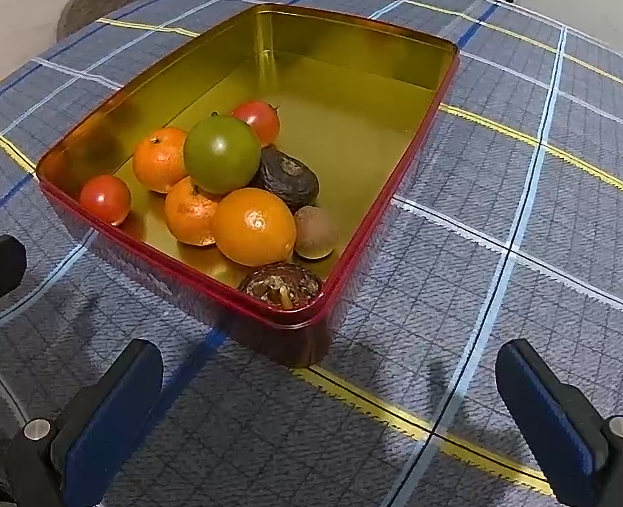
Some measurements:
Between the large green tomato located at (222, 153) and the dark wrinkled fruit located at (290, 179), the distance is 1.6 inches.
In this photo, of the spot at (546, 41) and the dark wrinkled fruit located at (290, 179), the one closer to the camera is the dark wrinkled fruit located at (290, 179).
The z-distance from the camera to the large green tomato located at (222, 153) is 6.6 inches.
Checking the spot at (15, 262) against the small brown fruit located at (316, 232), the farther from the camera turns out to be the small brown fruit located at (316, 232).
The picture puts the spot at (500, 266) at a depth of 7.7 inches.
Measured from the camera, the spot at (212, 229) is 7.1 inches away.
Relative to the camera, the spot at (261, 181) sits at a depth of 7.5 inches.
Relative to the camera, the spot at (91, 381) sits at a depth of 6.3 inches.
